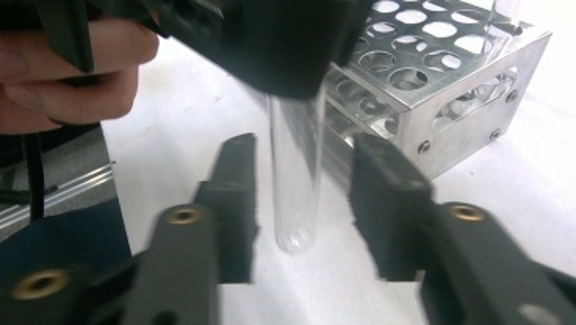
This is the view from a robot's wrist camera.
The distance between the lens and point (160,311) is 5 centimetres.
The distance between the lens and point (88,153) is 124 centimetres.
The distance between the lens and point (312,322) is 17 centimetres.
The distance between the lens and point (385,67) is 18 centimetres.
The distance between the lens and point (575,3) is 34 centimetres.
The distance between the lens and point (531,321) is 5 centimetres.
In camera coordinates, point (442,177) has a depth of 22 centimetres.
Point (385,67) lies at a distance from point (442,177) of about 8 centimetres.
